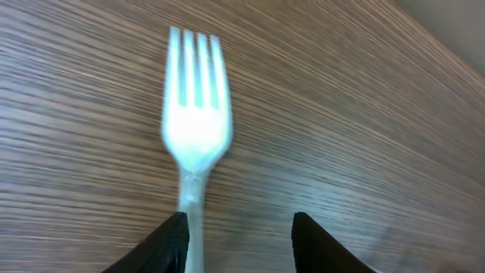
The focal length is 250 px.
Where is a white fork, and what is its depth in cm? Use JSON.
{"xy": [198, 116], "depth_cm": 11.0}
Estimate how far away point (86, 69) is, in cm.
9.5
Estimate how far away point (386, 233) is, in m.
0.17
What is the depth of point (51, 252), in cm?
9.0
